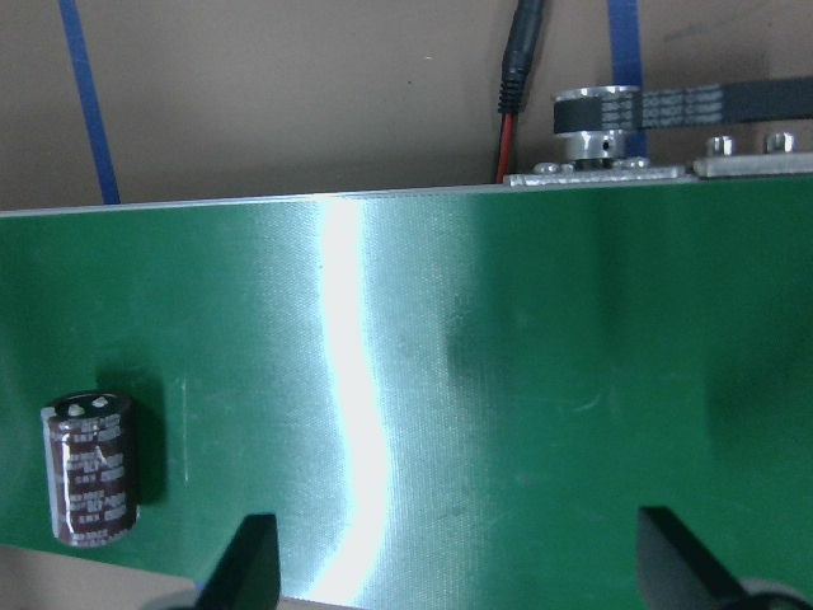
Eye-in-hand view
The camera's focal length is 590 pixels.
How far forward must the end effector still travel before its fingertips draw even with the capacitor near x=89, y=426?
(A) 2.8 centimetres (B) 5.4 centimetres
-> B
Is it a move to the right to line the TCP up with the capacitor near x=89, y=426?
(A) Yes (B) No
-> B
